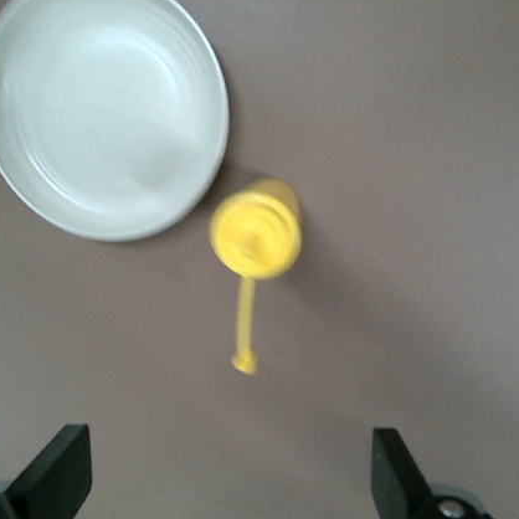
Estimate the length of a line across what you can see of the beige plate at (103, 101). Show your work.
Physical size ~ 20.4 cm
Edge pixels: (4, 6), (199, 201)
Size in pixels = sqrt((199 - 4)**2 + (201 - 6)**2) = 276 px
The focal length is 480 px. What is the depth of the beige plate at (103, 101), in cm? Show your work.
Depth = focal length * physical size / size in pixels = 480 * 20.4 / 276 = 35.5 cm
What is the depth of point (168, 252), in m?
0.418
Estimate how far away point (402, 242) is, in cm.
39.8
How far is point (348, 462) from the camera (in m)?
0.454
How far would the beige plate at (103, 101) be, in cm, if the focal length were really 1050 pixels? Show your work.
Depth = focal length * physical size / size in pixels = 1050 * 20.4 / 276 = 77.6 cm
